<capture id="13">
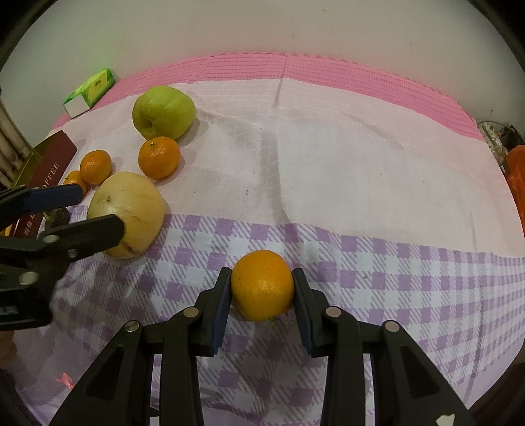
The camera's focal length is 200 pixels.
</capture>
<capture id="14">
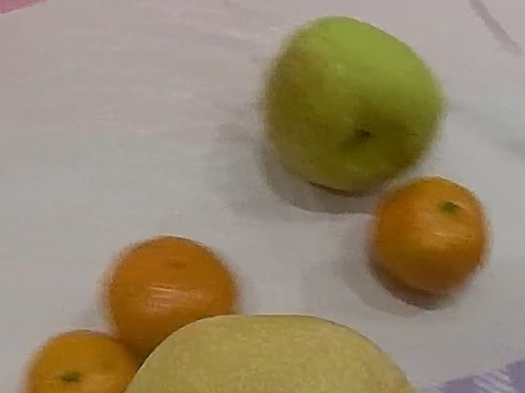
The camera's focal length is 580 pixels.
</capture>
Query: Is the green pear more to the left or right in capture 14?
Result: right
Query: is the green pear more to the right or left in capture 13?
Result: left
